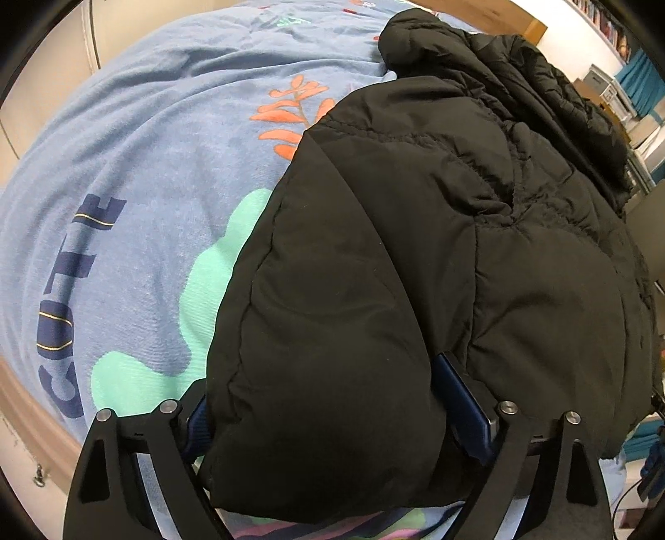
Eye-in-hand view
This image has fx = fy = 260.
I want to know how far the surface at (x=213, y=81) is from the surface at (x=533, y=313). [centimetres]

Approximately 31.5 cm

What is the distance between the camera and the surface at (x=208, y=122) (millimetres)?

Approximately 153 mm

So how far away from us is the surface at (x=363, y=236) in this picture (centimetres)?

Approximately 9.0 cm

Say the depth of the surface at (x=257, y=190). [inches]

Approximately 5.4 in

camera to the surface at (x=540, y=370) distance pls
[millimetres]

Approximately 87 mm

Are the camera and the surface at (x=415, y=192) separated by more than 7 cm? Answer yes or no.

Yes

